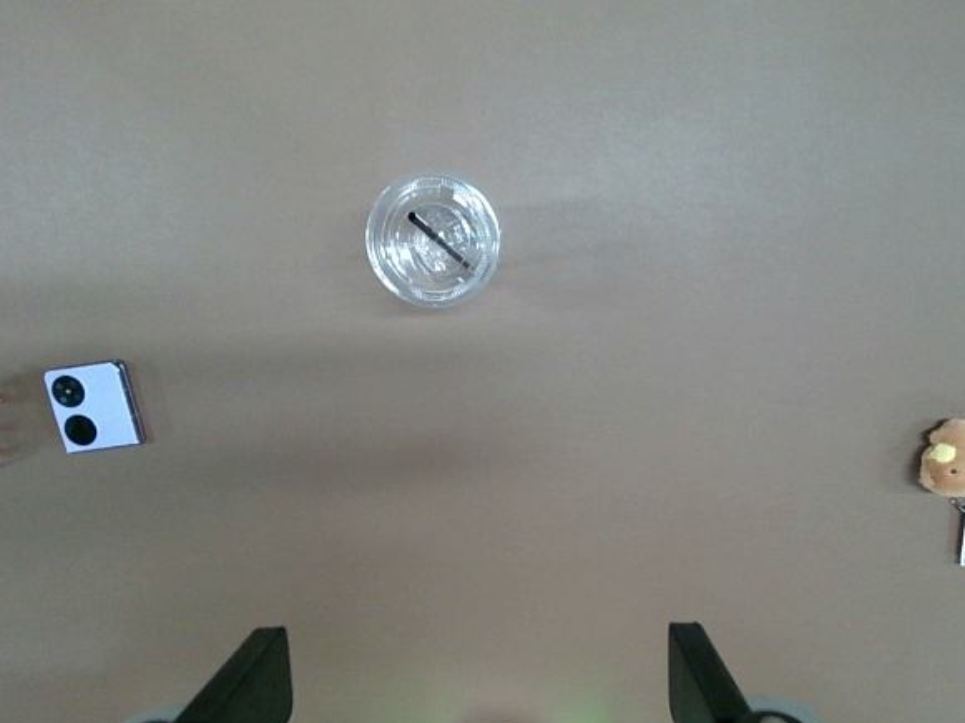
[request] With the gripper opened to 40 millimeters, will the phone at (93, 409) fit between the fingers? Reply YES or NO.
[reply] NO
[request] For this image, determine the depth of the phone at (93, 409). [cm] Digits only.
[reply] 62.6
